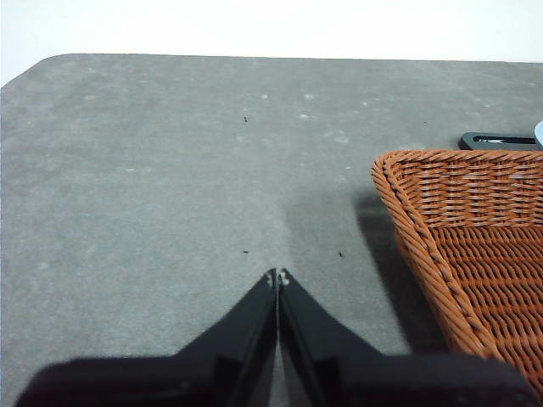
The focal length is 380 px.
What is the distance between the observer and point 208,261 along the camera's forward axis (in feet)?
0.931

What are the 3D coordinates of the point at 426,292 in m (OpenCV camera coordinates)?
(0.082, 0.049, 0.215)

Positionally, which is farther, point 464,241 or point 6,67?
point 6,67

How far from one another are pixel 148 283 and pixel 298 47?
0.591 meters

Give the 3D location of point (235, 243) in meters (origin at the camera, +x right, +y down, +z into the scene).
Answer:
(-0.033, 0.031, 0.301)

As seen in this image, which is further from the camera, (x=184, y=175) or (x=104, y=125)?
(x=104, y=125)

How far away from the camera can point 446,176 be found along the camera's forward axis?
305 millimetres

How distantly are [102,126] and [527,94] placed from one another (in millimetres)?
629

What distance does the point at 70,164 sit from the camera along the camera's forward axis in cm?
38.5

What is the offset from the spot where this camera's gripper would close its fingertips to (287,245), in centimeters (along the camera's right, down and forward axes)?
(0.7, 0.6, 16.9)

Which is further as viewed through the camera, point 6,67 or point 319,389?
point 6,67

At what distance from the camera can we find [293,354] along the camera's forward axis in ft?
0.306

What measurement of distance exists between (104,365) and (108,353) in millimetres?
191

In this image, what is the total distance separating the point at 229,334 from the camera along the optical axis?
0.087 m

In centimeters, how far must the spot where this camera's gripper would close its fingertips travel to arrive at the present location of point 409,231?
11.9

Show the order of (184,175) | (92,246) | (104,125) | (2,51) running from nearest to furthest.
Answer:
(92,246)
(184,175)
(104,125)
(2,51)

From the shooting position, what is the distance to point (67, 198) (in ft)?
1.111

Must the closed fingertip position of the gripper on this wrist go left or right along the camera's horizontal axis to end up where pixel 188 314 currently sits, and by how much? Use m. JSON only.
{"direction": "left", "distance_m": 0.056}

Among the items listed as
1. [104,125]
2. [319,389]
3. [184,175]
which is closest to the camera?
[319,389]

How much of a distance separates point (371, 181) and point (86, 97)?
1.308ft

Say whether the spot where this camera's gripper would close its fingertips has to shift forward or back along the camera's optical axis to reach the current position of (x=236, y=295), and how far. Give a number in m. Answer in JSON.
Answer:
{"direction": "forward", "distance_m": 0.127}

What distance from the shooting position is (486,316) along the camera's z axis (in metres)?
0.239

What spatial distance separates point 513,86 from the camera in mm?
644

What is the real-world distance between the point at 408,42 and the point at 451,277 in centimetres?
66.3

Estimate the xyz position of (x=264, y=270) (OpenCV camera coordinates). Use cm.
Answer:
(-1.0, 4.9, 27.9)

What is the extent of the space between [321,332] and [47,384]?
2.13 inches

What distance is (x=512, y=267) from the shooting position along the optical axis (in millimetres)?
276
